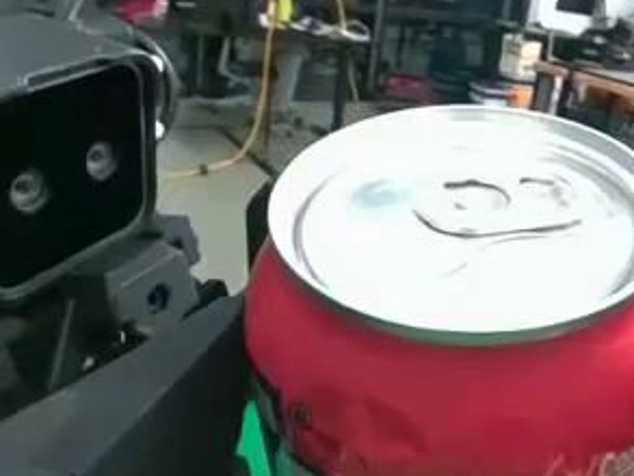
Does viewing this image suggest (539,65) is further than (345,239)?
Yes

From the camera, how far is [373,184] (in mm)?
94

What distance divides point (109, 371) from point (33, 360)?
0.072 meters

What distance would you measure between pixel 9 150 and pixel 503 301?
10.0 centimetres

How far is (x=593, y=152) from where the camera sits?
0.096 m

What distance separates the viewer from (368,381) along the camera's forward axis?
3.05 inches

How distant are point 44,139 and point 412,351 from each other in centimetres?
9.6

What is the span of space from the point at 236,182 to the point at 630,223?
350.3 centimetres

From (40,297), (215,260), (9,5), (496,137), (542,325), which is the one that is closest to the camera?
(542,325)

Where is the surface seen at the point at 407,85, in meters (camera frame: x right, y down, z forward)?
(0.640, -1.051, 4.743)

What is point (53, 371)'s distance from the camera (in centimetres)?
14.7

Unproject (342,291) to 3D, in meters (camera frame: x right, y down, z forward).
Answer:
(0.003, 0.006, 0.080)

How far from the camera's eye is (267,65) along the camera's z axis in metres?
3.962

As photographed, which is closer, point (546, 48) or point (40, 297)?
point (40, 297)

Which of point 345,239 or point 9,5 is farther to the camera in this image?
point 9,5

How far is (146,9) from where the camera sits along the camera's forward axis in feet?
12.393

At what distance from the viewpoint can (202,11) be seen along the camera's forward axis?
3817mm

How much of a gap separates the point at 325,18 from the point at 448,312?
4.268 metres

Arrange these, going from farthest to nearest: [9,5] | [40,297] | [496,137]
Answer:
1. [9,5]
2. [40,297]
3. [496,137]

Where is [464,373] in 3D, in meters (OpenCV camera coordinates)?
(0.016, 0.014, 0.074)

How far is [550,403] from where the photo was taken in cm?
7.4

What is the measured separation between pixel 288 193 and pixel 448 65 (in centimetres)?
485.1

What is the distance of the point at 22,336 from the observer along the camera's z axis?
145mm
